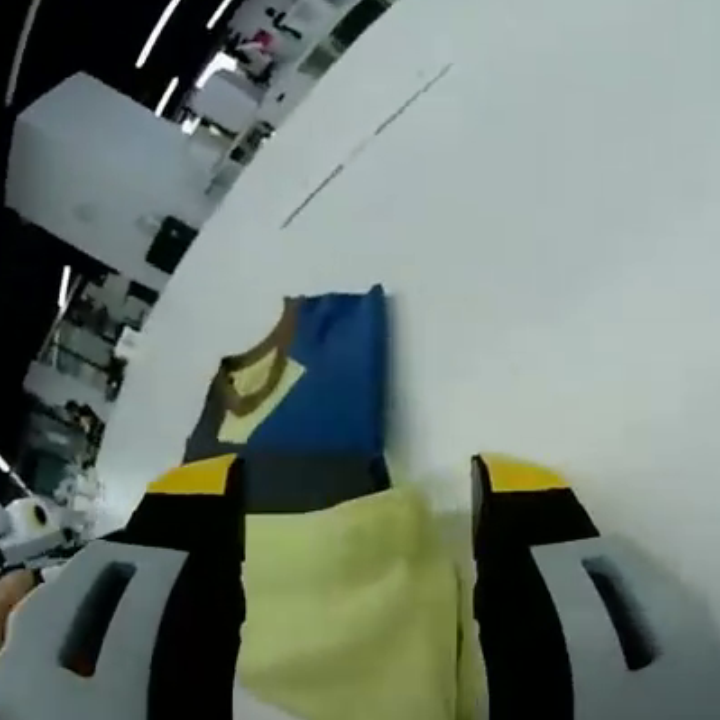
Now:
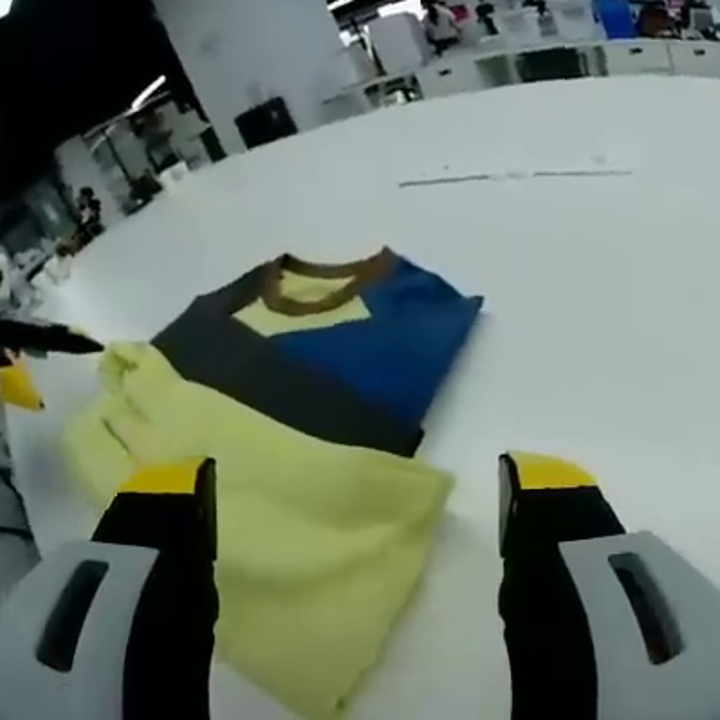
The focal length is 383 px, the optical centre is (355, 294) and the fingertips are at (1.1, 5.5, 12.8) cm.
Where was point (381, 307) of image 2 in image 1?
[309, 355]
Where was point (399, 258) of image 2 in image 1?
[300, 300]
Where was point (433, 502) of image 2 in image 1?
[419, 526]
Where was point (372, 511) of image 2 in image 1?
[374, 560]
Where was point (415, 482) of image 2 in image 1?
[398, 514]
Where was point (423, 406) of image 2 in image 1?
[375, 425]
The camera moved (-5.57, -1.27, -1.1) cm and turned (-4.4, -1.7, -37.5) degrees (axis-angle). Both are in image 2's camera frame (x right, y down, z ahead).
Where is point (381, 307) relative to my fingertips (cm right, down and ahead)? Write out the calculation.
Match in image 1: (309, 355)
Lens distortion: small
Without the rotation = (309, 355) rotated by (4.4, 1.7, 37.5) degrees = (302, 291)
Disparity in x = 302 − 381 = -79 px
Pixels from centre = 302 − 355 = -53 px
Depth = (focal length × move right − pixels from centre × move ahead) ÷ disparity = (383 × (-5.57) − (-53) × (-1.1)) ÷ (-79) = (-2133.31 − 58.3) ÷ (-79) = -2191.61 ÷ (-79) = 27.7 cm
Right of the camera = (x − centre x) × depth ÷ focal length = (381 − 355) × 27.7 ÷ 383 = 1.9 cm
Down from the camera = (y − centre y) × depth ÷ focal length = (307 − 294) × 27.7 ÷ 383 = 0.9 cm
Offset = (right, down, depth) − fingertips = (1.9, 0.9, 27.7) − (1.1, 5.5, 12.8) = (0.8, -4.6, 14.9) cm
Would the fingertips close on that exact spot? no
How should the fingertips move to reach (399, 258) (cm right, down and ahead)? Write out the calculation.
Match in image 1: (300, 300)
Lens distortion: small
Without the rotation = (300, 300) rotated by (4.4, 1.7, 37.5) degrees = (328, 241)
Disparity in x = 328 − 399 = -71 px
Pixels from centre = 328 − 355 = -27 px
Depth = (focal length × move right − pixels from centre × move ahead) ÷ disparity = (383 × (-5.57) − (-27) × (-1.1)) ÷ (-71) = (-2133.31 − 29.7) ÷ (-71) = -2163.01 ÷ (-71) = 30.5 cm
Right of the camera = (x − centre x) × depth ÷ focal length = (399 − 355) × 30.5 ÷ 383 = 3.5 cm
Down from the camera = (y − centre y) × depth ÷ focal length = (258 − 294) × 30.5 ÷ 383 = -2.9 cm
Offset = (right, down, depth) − fingertips = (3.5, -2.9, 30.5) − (1.1, 5.5, 12.8) = (2.4, -8.4, 17.7) cm
Would the fingertips close on that exact spot? no
